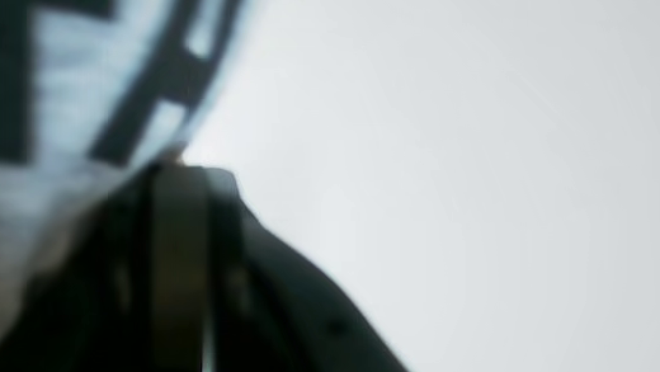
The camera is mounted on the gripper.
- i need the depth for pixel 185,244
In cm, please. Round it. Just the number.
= 9
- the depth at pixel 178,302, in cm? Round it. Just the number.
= 9
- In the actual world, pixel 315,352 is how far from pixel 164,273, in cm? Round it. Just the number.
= 2
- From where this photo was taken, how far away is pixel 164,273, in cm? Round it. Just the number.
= 9
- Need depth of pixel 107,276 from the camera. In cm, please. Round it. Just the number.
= 9
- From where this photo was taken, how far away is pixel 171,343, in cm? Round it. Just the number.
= 9
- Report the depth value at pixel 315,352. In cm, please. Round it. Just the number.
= 8
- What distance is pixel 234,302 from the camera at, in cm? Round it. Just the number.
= 9
